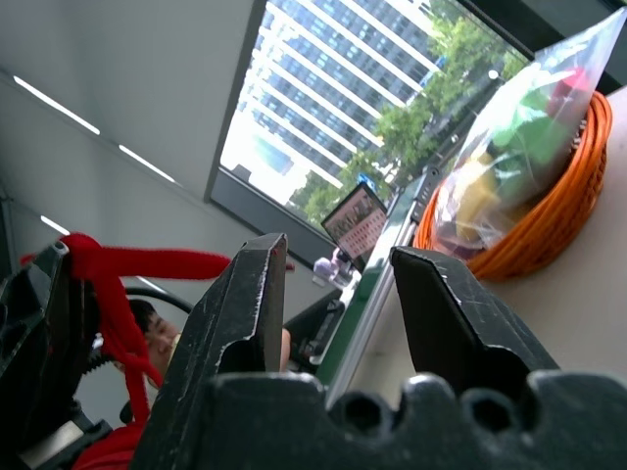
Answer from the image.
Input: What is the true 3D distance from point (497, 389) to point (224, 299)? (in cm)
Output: 4.9 cm.
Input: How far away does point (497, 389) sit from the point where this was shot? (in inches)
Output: 2.6 in.
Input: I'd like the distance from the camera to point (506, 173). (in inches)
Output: 12.9 in.
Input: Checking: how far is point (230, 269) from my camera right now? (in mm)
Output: 78 mm.
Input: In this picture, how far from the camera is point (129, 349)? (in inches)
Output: 6.1 in.
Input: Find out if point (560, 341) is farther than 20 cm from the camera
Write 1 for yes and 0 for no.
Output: 1
